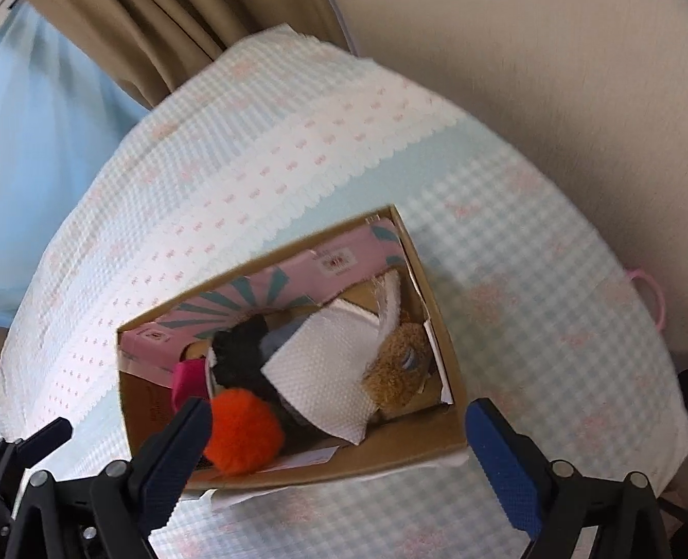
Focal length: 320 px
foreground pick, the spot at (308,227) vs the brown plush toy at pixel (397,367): the brown plush toy at pixel (397,367)
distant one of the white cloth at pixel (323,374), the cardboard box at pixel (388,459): the white cloth
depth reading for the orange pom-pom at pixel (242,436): 8.4 inches
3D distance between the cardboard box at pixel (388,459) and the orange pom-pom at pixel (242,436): 4.5 inches
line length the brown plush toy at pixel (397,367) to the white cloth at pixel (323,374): 2.2 inches
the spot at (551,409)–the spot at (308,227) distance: 12.6 inches
